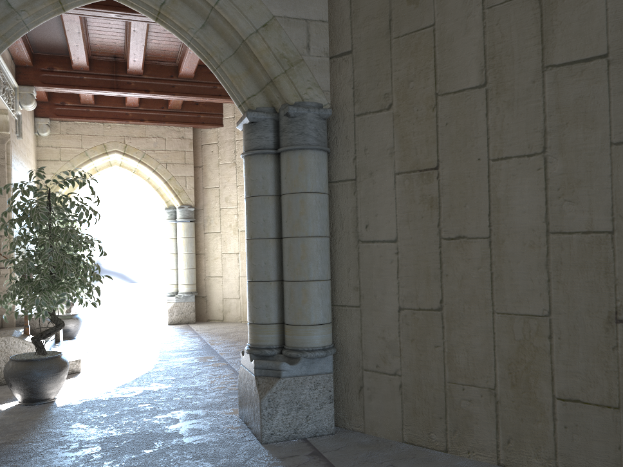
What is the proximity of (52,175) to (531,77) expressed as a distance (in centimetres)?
717

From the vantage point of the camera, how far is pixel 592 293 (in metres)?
2.23

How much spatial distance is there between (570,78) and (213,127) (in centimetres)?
691

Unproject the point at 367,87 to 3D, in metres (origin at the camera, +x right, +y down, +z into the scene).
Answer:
(0.29, -0.76, 3.01)

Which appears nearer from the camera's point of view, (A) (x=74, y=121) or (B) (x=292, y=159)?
(B) (x=292, y=159)

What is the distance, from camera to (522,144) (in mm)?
2440

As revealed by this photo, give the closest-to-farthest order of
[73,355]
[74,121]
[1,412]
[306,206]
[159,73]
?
[306,206]
[1,412]
[73,355]
[159,73]
[74,121]

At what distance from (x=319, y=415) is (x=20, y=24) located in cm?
244

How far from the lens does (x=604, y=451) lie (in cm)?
219

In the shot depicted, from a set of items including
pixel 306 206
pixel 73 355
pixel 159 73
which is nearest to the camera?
pixel 306 206

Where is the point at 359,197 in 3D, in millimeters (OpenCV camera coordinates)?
(255, -189, 3038)

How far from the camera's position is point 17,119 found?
6.34m

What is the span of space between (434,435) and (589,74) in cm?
174

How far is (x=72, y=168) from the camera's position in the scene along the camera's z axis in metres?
8.08

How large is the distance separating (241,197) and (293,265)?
5.61m

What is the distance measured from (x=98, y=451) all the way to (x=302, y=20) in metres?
2.46

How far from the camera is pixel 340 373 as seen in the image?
3109mm

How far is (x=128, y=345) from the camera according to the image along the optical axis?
6.46m

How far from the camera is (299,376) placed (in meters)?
2.94

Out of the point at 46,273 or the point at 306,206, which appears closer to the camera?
the point at 306,206

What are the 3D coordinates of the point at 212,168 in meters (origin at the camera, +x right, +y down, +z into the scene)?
(-1.51, -0.98, 8.73)

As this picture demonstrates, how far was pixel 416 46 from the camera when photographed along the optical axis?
281 cm

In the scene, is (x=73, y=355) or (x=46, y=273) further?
(x=73, y=355)
